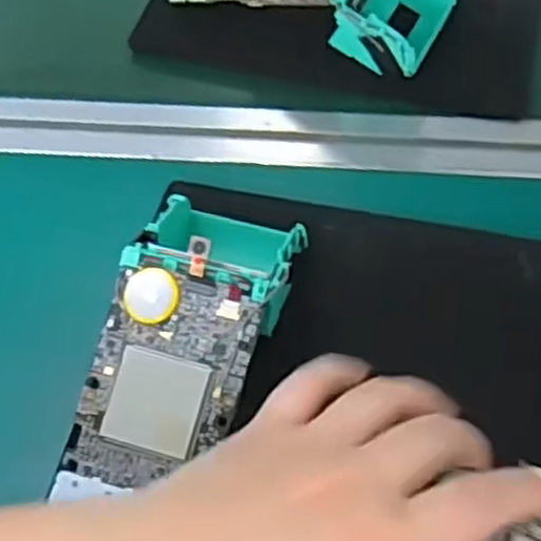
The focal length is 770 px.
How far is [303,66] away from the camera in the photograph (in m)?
0.485

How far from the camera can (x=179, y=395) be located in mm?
334

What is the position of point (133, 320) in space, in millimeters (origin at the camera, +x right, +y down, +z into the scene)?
(-59, 22, 344)

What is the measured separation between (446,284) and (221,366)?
122 mm

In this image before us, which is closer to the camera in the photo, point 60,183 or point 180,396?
point 180,396

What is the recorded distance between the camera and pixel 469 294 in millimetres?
373

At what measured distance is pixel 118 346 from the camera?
0.345m

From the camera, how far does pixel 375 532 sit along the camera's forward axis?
0.778 feet

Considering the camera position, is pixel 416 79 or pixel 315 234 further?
pixel 416 79

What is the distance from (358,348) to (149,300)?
9.6cm

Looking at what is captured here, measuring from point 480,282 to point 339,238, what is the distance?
7.6 centimetres

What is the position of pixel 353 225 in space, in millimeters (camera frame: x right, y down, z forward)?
(45, -24, 409)

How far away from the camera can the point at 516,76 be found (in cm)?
45.2

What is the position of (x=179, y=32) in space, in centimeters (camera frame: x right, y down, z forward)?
(-5.7, -15.1, 49.5)

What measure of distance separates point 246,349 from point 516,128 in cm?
22.1

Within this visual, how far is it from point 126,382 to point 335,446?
0.117m

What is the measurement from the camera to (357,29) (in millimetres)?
430

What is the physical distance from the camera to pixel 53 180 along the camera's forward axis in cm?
123.8

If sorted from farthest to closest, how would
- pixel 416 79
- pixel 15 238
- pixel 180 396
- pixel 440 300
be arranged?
1. pixel 15 238
2. pixel 416 79
3. pixel 440 300
4. pixel 180 396

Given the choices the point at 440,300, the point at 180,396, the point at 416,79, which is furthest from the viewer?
the point at 416,79

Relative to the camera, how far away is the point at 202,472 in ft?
0.841

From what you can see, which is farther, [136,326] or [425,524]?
[136,326]

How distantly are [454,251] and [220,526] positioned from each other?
0.210 m
